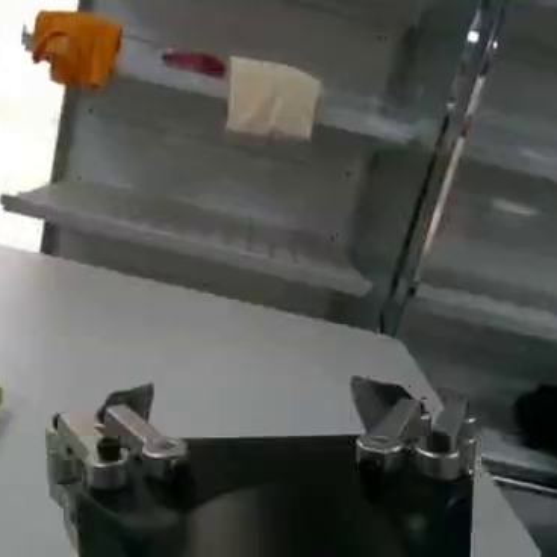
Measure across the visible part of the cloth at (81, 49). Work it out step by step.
True size ≈ 18.3 cm
Opposite edges: (34, 44), (117, 53)
Size in the image = sqrt((117 - 34)^2 + (53 - 44)^2) = 83 px
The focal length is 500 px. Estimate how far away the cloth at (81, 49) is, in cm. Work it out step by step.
Distance = focal length * true size / size in the image = 500 * 18.3 / 83 = 110.2 cm
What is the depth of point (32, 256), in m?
0.637
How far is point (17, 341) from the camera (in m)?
0.427
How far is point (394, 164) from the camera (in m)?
1.379
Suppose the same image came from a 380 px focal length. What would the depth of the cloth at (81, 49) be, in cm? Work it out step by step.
Distance = focal length * true size / size in the image = 380 * 18.3 / 83 = 83.8 cm
